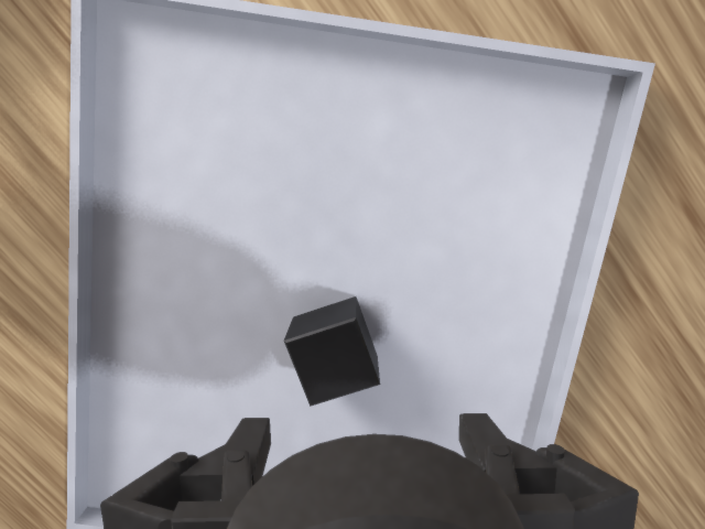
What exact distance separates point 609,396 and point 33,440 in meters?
0.27

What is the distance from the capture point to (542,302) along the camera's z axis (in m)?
0.20

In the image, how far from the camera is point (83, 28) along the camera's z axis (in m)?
0.17

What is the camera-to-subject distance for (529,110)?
0.19m

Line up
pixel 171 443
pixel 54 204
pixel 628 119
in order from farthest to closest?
pixel 171 443 > pixel 54 204 > pixel 628 119

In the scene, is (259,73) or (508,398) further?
(508,398)

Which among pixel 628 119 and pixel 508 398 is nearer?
pixel 628 119

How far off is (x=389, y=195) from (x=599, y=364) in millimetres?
123

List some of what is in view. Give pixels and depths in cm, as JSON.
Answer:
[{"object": "cube", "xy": [333, 352], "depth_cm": 18.0}, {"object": "tray", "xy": [318, 206], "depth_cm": 19.7}]

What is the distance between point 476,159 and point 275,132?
0.08 metres

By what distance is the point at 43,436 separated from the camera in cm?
22.6

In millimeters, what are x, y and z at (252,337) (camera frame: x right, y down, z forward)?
(-44, 32, 210)

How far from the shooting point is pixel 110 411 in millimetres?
219

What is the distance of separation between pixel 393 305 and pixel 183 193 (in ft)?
0.33

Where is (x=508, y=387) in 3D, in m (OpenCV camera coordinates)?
(0.070, 0.055, 0.214)

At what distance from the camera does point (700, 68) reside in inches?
7.35

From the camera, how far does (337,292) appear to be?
20.5cm

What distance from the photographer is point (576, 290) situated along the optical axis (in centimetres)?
20.0
